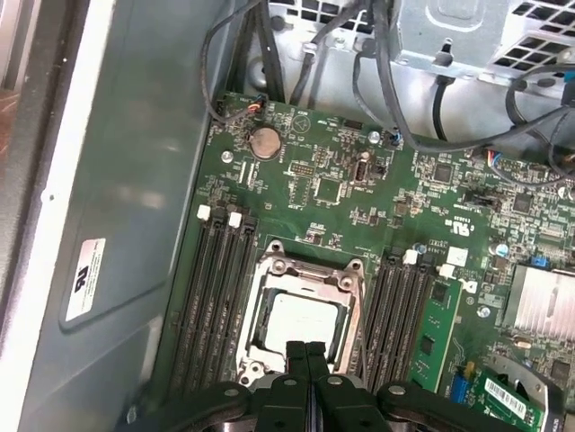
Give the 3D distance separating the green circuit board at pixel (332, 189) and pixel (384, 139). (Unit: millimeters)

49

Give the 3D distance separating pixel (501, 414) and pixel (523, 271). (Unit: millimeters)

91

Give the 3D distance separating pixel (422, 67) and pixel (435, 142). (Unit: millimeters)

83

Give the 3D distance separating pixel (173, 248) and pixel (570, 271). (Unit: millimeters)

270

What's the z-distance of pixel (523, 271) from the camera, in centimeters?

23.5

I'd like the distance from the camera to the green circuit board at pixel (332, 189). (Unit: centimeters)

24.3

